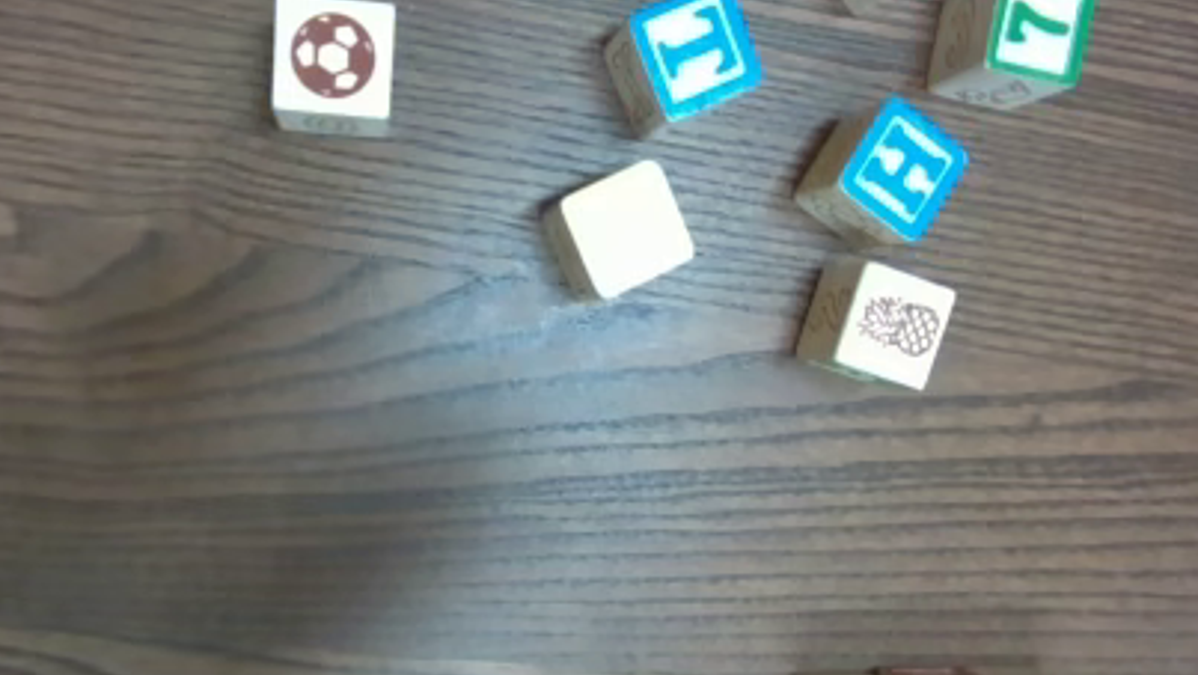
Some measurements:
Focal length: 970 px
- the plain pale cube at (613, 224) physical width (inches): 1.4
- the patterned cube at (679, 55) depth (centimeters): 26.1
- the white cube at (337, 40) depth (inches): 9.8
